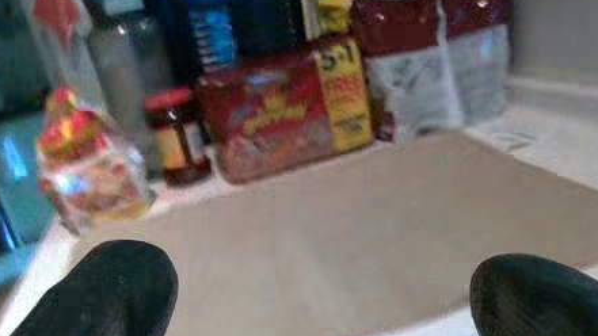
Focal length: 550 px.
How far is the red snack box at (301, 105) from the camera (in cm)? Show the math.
True span ~ 17.6 cm
Opposite edges: (211, 133), (365, 86)
Span in the image = sqrt((365 - 211)**2 + (133 - 86)**2) = 161 px
Distance from the camera = focal length * true span / span in the image = 550 * 17.6 / 161 = 60.1 cm
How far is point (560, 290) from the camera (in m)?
0.079
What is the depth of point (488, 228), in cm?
38.7
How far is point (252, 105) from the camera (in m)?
0.583
